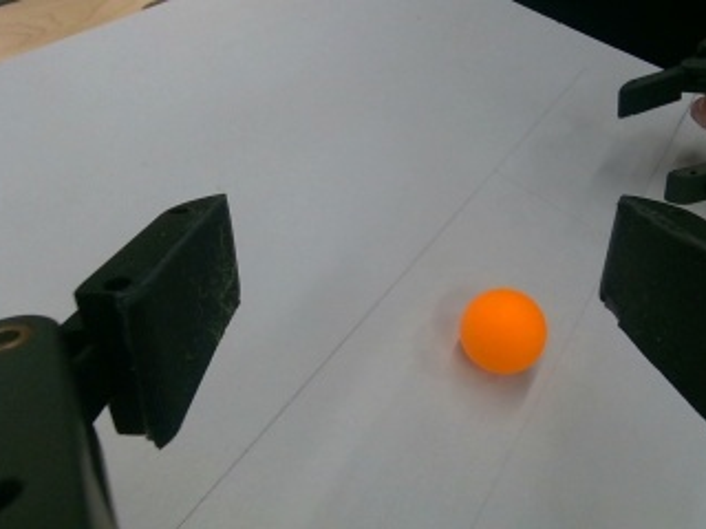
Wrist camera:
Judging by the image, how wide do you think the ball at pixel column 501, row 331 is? 3.9 centimeters.
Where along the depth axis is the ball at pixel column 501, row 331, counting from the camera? 21.1 centimeters.
